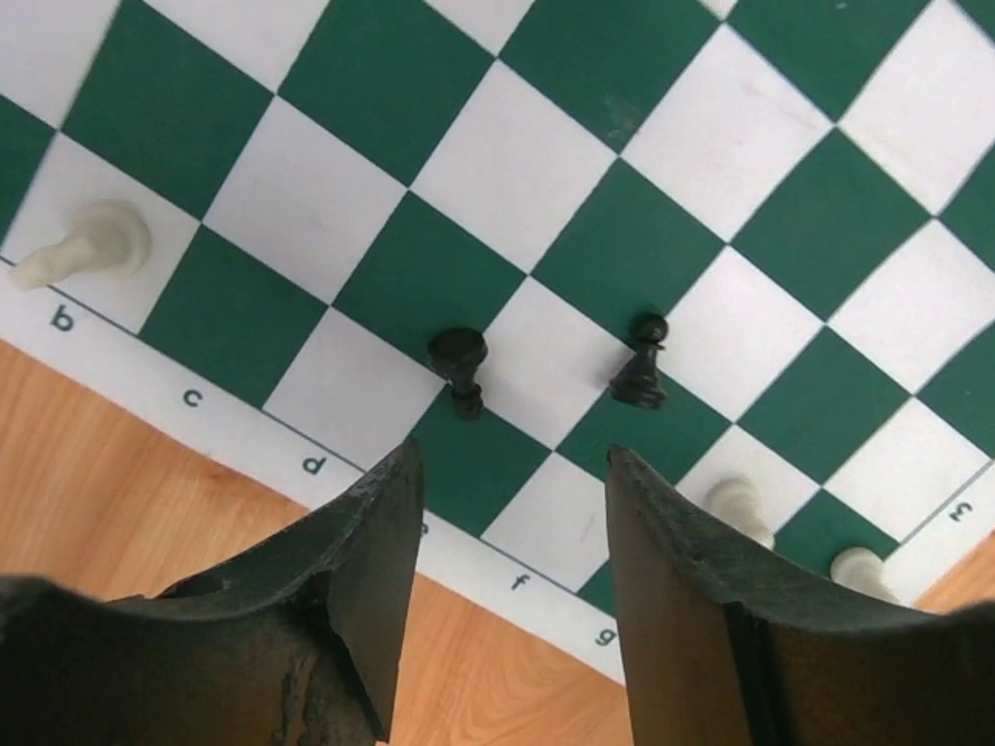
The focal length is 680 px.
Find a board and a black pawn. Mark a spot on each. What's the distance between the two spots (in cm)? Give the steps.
Board: at (849, 179), depth ≈ 16.9 cm
Black pawn: at (456, 348), depth ≈ 17.2 cm
Difference in the image plane ≈ 10.8 cm
Depth difference = 17.2 - 16.9 = 0.3 cm
Distance = √(difference in the image plane² + depth difference²) = √(10.8² + 0.3²) = 10.8 cm
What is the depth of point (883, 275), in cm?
17.9
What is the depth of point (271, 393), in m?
0.185
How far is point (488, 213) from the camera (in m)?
0.169
